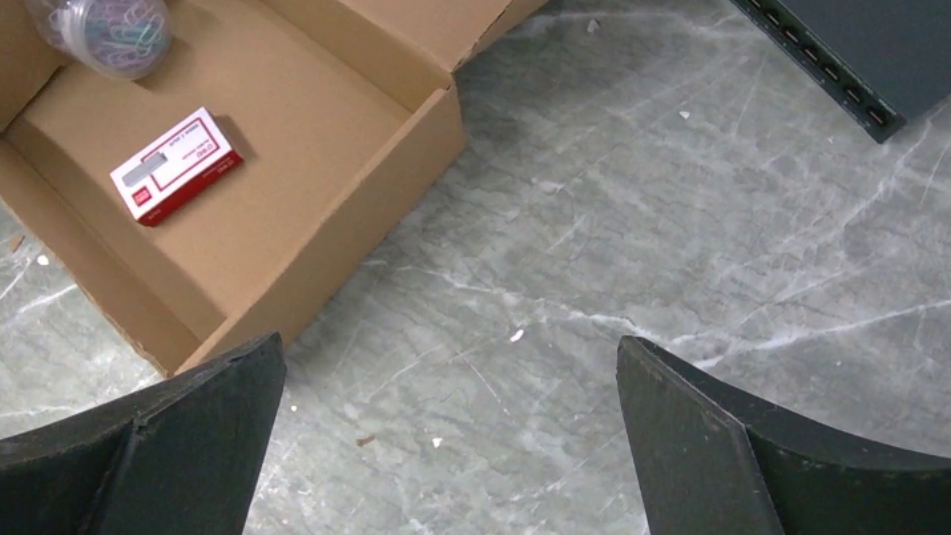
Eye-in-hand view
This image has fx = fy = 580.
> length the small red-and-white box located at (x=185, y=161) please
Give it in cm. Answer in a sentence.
Tip to tip, the small red-and-white box located at (x=185, y=161) measures about 6.9 cm.
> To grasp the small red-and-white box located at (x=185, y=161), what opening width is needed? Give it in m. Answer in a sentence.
The small red-and-white box located at (x=185, y=161) has a width of 0.040 m.
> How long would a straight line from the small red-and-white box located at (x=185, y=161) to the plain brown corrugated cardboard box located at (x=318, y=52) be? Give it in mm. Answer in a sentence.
The vector from the small red-and-white box located at (x=185, y=161) to the plain brown corrugated cardboard box located at (x=318, y=52) has a length of 104 mm.
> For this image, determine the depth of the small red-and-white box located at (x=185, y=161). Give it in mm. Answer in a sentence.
The z-distance from the camera to the small red-and-white box located at (x=185, y=161) is 331 mm.
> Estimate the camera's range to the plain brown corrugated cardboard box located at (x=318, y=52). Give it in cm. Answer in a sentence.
From the viewpoint of this photo, the plain brown corrugated cardboard box located at (x=318, y=52) is 35.6 cm away.
